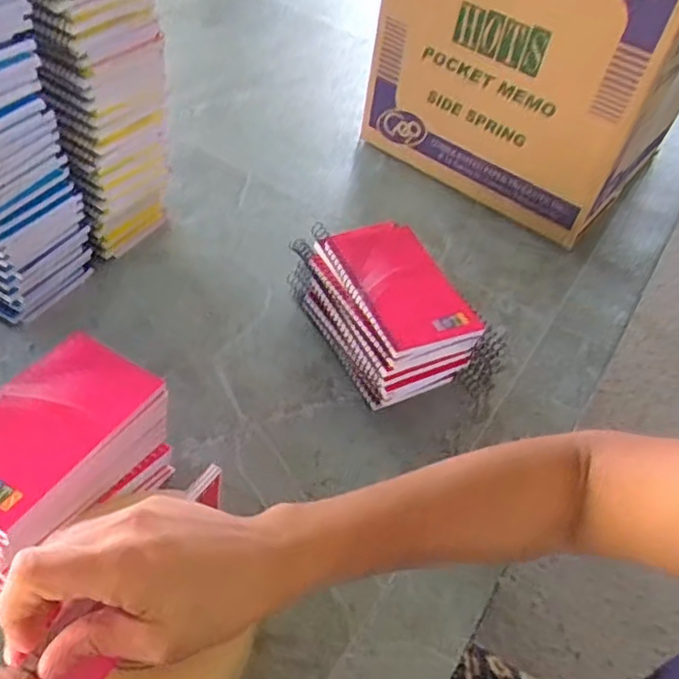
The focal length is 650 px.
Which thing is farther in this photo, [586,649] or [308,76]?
[586,649]

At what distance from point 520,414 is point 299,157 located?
0.42 meters

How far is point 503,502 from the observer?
1.182 feet

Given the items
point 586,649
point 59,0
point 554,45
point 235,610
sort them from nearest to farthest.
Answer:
1. point 235,610
2. point 59,0
3. point 554,45
4. point 586,649

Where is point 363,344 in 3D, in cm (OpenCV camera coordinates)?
(1.9, 0.4, 51.3)

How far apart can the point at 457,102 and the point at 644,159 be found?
303 millimetres

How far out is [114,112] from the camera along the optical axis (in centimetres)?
54.5

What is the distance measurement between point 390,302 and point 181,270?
237 mm

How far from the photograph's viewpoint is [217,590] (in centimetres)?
27.2

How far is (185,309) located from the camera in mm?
600

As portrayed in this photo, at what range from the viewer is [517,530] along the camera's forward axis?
36.6 centimetres

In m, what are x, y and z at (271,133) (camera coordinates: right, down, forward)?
(-0.085, -0.258, 0.810)

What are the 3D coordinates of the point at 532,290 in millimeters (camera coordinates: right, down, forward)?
(200, -51, 669)

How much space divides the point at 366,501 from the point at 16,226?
0.39 m

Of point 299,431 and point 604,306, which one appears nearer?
point 299,431

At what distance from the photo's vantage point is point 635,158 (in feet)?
2.69

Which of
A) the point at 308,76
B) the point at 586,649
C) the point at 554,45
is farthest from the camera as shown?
the point at 586,649

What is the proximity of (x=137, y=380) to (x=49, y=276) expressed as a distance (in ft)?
0.66

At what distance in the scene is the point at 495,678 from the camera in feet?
1.79

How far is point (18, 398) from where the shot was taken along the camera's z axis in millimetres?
417

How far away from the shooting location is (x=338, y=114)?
846 millimetres

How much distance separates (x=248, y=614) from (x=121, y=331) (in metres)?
0.36

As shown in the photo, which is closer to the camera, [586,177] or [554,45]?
[554,45]
